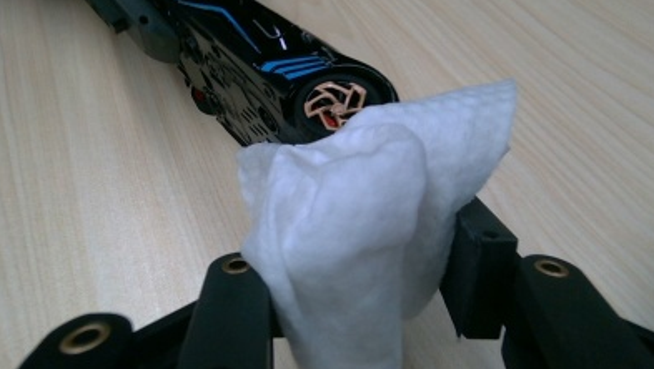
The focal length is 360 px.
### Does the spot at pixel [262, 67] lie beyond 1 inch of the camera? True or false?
true

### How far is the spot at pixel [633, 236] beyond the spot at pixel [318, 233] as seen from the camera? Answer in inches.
3.1

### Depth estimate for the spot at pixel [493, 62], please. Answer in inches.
7.6

